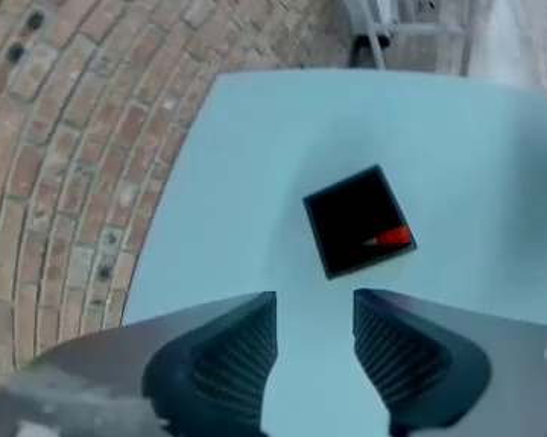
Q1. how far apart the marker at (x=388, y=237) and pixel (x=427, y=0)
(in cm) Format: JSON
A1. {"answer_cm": 170.7}

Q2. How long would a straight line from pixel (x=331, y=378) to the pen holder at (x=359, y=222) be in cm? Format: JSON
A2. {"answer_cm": 21.2}

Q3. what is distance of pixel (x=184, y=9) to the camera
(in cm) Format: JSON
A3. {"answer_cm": 39.6}

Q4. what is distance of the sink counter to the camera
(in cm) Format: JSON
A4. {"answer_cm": null}

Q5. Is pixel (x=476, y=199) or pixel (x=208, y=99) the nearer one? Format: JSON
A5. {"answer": "pixel (x=476, y=199)"}

